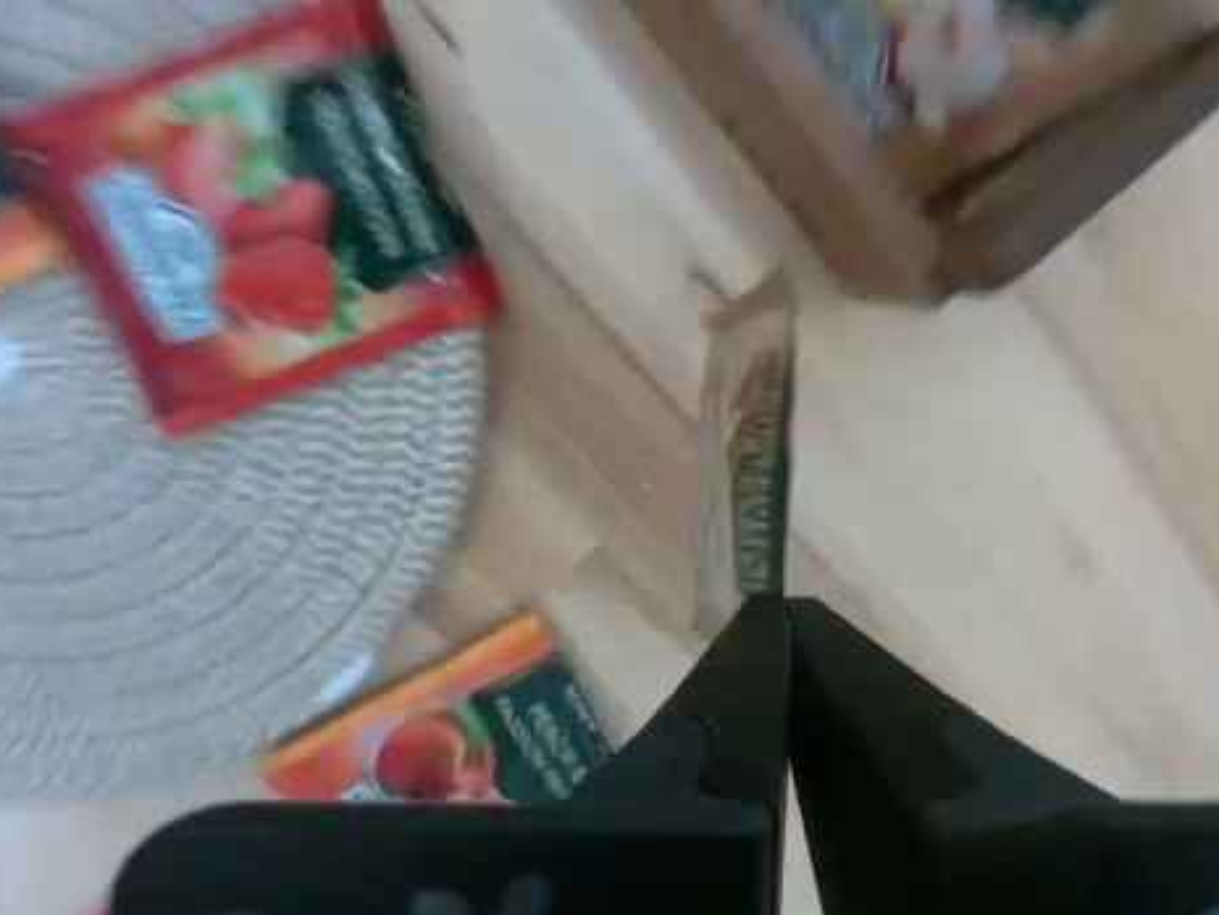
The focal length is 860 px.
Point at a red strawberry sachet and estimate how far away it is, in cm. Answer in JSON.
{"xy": [240, 185], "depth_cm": 16.4}
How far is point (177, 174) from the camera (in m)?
0.162
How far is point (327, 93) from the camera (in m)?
0.163
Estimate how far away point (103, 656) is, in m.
0.187
